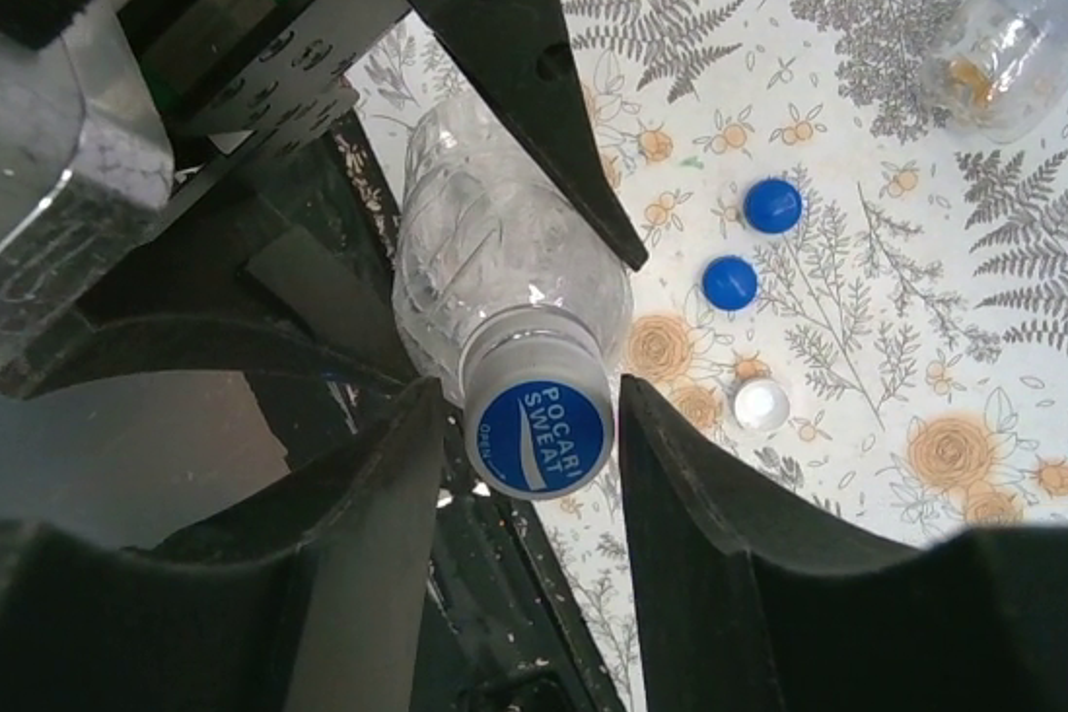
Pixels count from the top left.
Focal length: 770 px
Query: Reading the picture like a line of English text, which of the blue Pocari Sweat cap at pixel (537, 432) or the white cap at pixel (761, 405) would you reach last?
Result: the white cap
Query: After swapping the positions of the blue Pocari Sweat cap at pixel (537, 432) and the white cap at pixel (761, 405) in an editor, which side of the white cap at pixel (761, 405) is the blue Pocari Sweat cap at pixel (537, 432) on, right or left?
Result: right
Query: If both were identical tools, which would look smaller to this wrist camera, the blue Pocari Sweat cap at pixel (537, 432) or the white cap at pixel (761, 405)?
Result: the white cap
